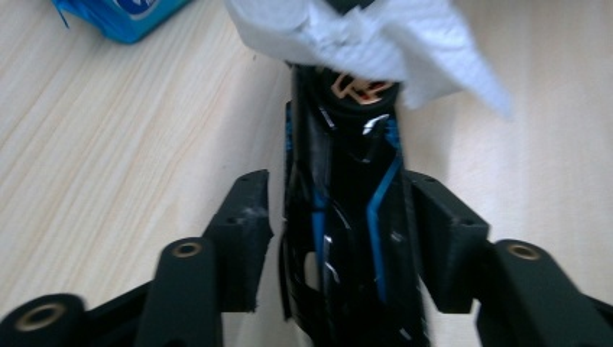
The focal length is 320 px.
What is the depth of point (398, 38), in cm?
9.1
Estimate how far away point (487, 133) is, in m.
0.143
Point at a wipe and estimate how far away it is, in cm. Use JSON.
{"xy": [401, 39], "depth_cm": 9.1}
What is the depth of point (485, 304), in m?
0.067
